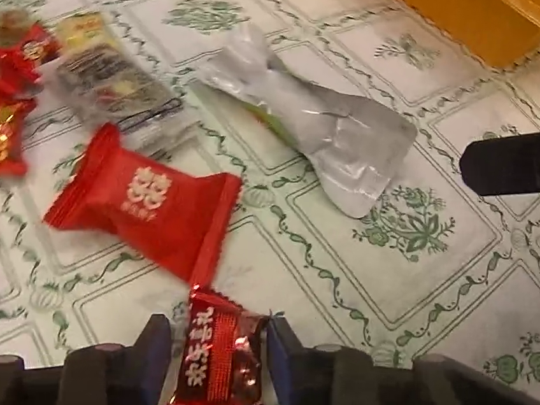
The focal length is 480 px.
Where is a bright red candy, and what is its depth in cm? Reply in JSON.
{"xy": [174, 216], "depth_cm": 18.0}
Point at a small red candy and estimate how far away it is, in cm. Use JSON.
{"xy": [220, 368], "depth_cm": 14.9}
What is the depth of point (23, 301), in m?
0.18
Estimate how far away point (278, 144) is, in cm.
22.9
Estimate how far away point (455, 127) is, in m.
0.25
